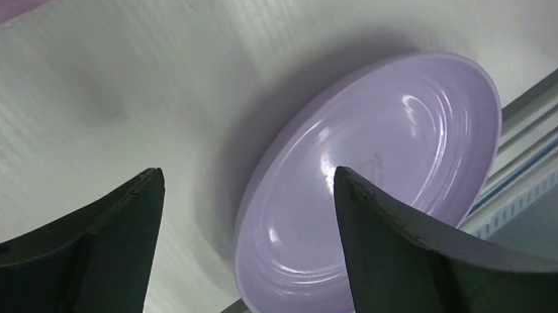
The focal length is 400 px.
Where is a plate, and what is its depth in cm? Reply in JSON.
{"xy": [413, 121], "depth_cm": 25.2}
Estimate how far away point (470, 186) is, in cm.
28.5
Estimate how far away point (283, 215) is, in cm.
23.7
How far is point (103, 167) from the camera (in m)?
0.176
